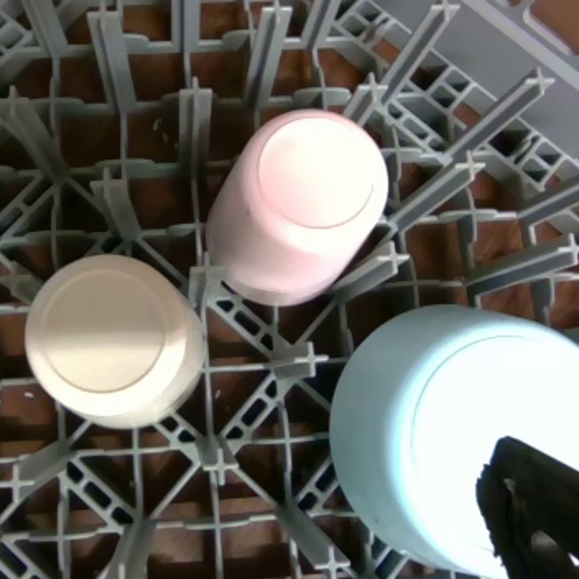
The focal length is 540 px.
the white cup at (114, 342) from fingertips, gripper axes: Left by 0.034 m, down by 0.023 m, forward by 0.091 m
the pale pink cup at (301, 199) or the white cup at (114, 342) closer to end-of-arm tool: The white cup
